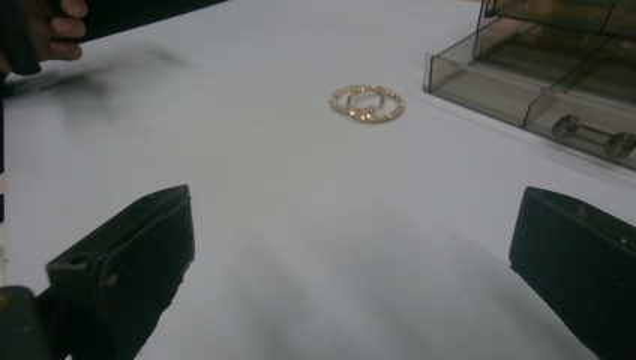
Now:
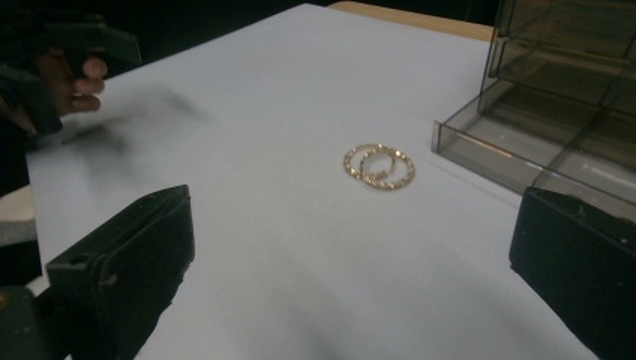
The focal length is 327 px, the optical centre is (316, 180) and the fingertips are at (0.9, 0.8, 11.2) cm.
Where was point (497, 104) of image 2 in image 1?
[492, 50]
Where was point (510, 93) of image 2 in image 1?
[507, 40]
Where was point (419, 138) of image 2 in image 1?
[409, 80]
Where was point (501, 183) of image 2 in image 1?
[495, 117]
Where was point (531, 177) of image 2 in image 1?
[528, 101]
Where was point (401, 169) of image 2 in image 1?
[390, 105]
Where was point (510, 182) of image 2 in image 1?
[505, 115]
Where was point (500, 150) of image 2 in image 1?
[494, 74]
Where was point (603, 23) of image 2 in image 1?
out of view
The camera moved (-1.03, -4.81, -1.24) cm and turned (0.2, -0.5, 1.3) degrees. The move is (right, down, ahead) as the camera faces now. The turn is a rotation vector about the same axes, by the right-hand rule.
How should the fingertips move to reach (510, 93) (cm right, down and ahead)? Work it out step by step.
In image 1: (507, 40)
Lens distortion: small
Corrected for the turn = (507, 40) rotated by (-0.2, 0.5, -1.3) degrees = (507, 36)
Disparity in y = 36 − 93 = -57 px
Pixels from centre = 36 − 180 = -144 px
Depth = (focal length × move down − pixels from centre × move ahead) ÷ disparity = (327 × (-4.81) − (-144) × (-1.24)) ÷ (-57) = (-1572.87 − 178.56) ÷ (-57) = -1751.43 ÷ (-57) = 30.7 cm
Right of the camera ≈ 18.4 cm
Down from the camera ≈ -8.3 cm
From the fingertips = (right, down, depth) − fingertips = (18.4, -8.3, 30.7) − (0.9, 0.8, 11.2) = (17.5, -9.1, 19.5) cm
Between the fingers? no
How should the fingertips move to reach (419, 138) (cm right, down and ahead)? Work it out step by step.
In image 1: (409, 80)
Lens distortion: small
Corrected for the turn = (409, 80) rotated by (-0.2, 0.5, -1.3) degrees = (410, 79)
Disparity in y = 79 − 138 = -59 px
Pixels from centre = 79 − 180 = -101 px
Depth = (focal length × move down − pixels from centre × move ahead) ÷ disparity = (327 × (-4.81) − (-101) × (-1.24)) ÷ (-59) = (-1572.87 − 125.24) ÷ (-59) = -1698.11 ÷ (-59) = 28.8 cm
Right of the camera = (x − centre x) × depth ÷ focal length = (419 − 316) × 28.8 ÷ 327 = 9.1 cm
Down from the camera = (y − centre y) × depth ÷ focal length = (138 − 180) × 28.8 ÷ 327 = -3.7 cm
From the fingertips = (right, down, depth) − fingertips = (9.1, -3.7, 28.8) − (0.9, 0.8, 11.2) = (8.2, -4.5, 17.6) cm
Between the fingers? no
